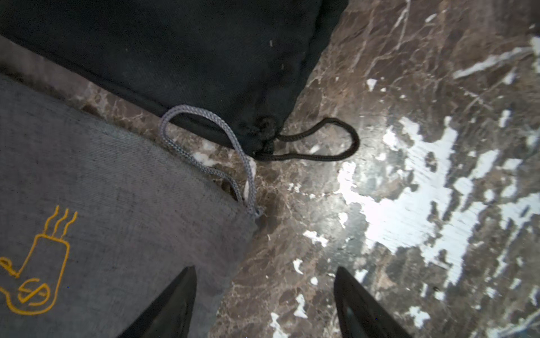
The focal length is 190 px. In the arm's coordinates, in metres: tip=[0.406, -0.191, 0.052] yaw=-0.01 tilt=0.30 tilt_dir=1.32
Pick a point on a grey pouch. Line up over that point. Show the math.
Grey pouch: at (87, 219)
Spot straight below the gripper: (259, 234)
Error right in the picture ≈ -0.106 m
Error up in the picture ≈ 0.017 m
Picture right, in the arm's axes = (cos(yaw), sin(yaw)) = (cos(-0.01), sin(-0.01)) = (1.000, -0.010)
Picture up, in the arm's axes = (-sin(yaw), cos(yaw)) = (0.010, 1.000)
Move = error right × picture right + error up × picture up = -0.106 × (1.000, -0.010) + 0.017 × (0.010, 1.000) = (-0.106, 0.018) m
Target = tip + move = (0.406, -0.191) + (-0.106, 0.018) = (0.300, -0.173) m
Distance to move = √((-0.106)² + 0.018²) = 0.108 m
Lined up before moving (within 0.02 m)? 0.108 ≥ 0.02, so no
